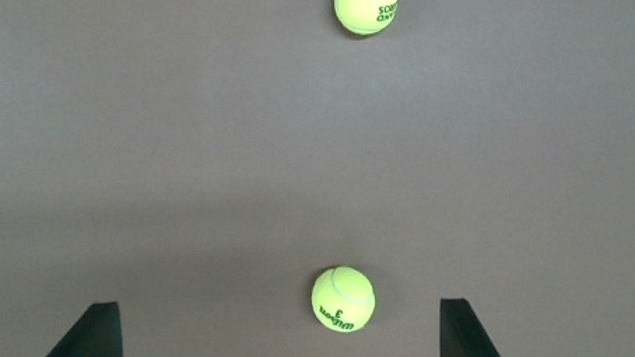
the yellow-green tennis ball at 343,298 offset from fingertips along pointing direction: 36.7 centimeters
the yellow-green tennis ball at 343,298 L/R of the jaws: right
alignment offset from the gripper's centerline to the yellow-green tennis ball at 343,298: 4.1 centimeters right, then 17.2 centimeters down
